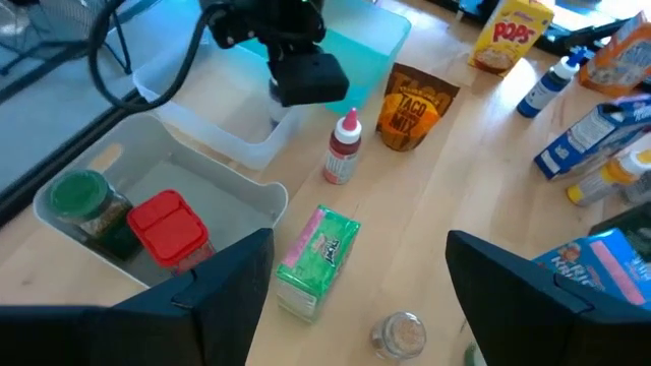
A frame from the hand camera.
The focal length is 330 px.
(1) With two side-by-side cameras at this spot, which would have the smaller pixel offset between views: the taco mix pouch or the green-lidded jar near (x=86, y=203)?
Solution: the taco mix pouch
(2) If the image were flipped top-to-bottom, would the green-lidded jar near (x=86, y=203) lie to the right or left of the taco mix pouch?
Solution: left
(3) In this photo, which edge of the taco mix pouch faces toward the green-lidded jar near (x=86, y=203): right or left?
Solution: left
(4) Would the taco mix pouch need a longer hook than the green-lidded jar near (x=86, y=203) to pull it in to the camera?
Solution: yes
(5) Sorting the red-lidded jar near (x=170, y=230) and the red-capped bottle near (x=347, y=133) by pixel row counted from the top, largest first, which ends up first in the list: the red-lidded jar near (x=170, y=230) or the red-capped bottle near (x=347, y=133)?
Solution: the red-lidded jar
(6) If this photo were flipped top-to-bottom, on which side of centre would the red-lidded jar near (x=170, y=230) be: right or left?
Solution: left
